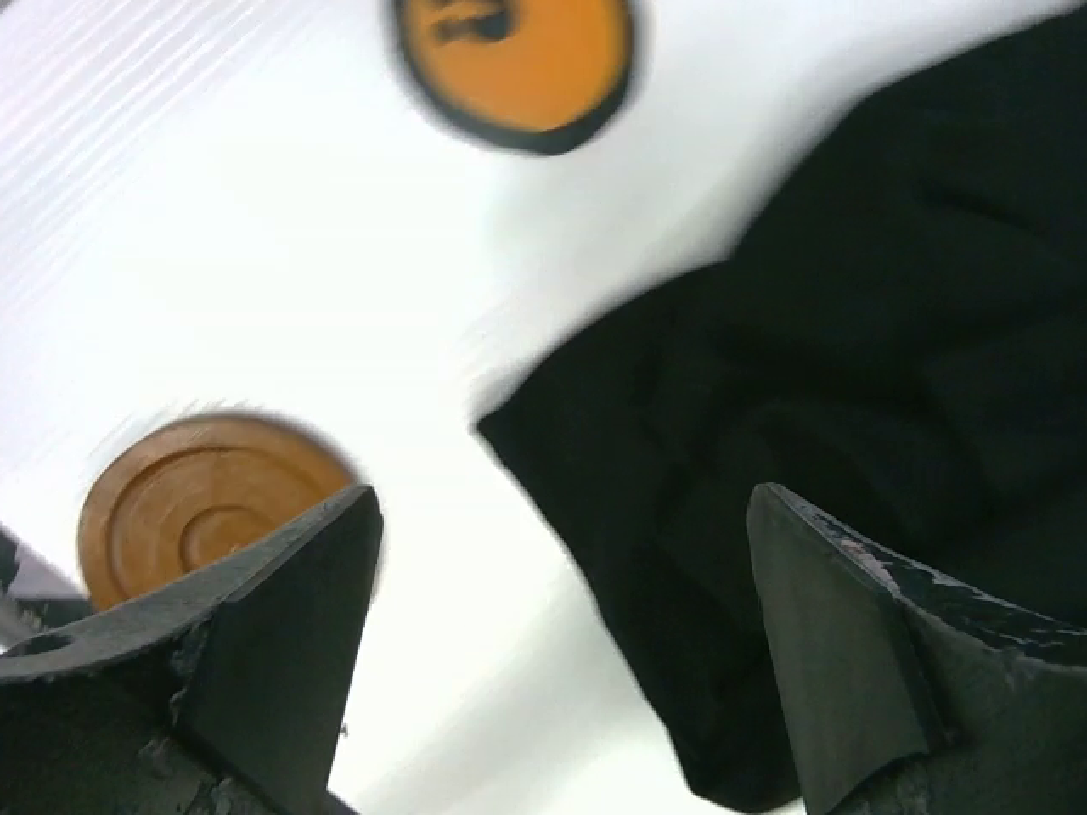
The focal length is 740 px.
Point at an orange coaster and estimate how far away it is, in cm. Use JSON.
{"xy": [218, 476], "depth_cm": 27.0}
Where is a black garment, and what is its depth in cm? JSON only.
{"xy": [943, 352], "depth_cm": 24.9}
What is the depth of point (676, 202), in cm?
27.2
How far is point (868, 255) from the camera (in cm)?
24.7
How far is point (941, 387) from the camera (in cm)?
24.5
